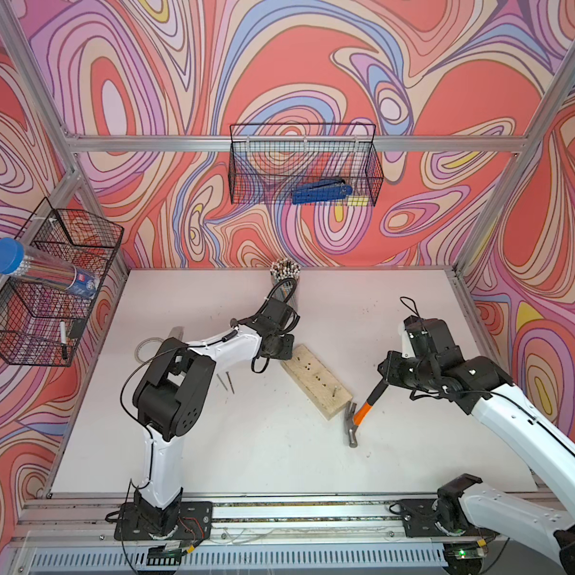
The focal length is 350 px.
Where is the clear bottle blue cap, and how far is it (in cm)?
(8, 255), 63.0 cm
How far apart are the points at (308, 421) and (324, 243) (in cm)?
59.1
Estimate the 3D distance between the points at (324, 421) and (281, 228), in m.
0.613
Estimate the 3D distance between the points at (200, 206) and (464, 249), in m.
0.902
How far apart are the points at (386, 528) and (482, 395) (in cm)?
41.9
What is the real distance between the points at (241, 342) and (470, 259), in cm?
95.5
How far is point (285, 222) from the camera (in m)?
1.135
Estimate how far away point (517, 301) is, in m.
0.974
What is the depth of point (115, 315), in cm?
111.0
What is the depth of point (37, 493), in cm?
81.4
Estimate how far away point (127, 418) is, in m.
0.521
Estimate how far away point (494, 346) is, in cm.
108.1
